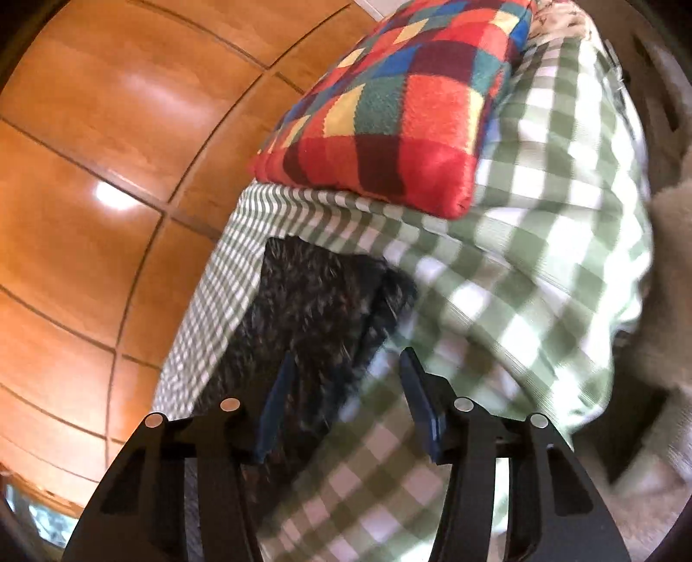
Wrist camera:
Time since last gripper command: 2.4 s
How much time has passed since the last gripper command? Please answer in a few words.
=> 2.4 seconds
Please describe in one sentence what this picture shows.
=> A black two-fingered gripper is positioned over a dark crumpled cloth lying on a green and white checked fabric, with a colorful plaid cushion nearby and a glossy brown tiled surface to the left.
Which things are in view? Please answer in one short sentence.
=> In view are a gripper, a dark cloth, a checked fabric, a plaid cushion and a brown tiled surface.
How far does the camera sit from the point at (x=316, y=303)? A rough figure will do. Reply in plain English.
=> Close to 163 millimeters.
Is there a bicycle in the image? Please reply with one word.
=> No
Pick the nearer of the point at (x=409, y=488) and the point at (x=200, y=289). Reply in plain English.
=> It's the point at (x=409, y=488).
